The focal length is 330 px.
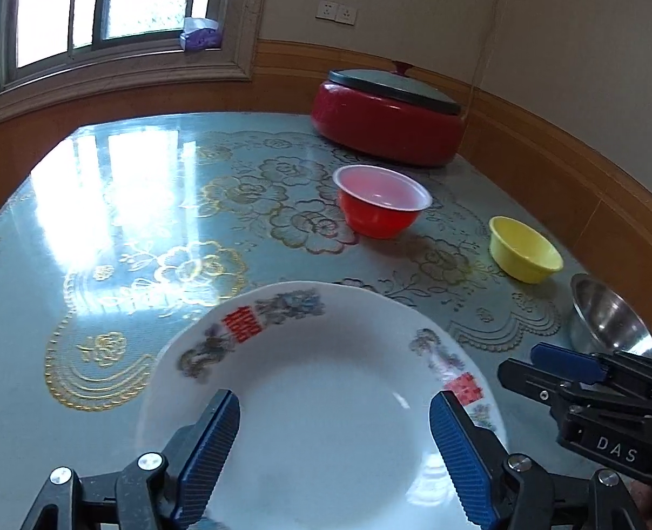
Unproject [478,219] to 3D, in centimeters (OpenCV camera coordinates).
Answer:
(25.0, -8.1, 50.6)

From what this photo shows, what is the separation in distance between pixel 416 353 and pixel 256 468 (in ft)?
0.407

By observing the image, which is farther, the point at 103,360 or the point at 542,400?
the point at 103,360

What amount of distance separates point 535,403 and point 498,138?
153.8cm

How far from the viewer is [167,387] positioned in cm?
15.3

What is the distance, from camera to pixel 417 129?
22.64 inches

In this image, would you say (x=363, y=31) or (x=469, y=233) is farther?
(x=363, y=31)

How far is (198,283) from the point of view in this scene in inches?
11.26

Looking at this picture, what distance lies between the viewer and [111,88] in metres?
1.016

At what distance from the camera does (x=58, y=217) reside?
13.02 inches

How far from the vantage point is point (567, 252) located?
1.658 feet

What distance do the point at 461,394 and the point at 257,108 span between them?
1410 mm

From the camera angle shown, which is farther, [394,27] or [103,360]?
[394,27]

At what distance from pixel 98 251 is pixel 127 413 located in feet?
0.645

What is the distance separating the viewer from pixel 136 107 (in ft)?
3.666

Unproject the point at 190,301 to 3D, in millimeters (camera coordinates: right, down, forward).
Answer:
(-116, 29, 267)

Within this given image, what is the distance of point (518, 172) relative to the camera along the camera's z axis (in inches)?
51.81
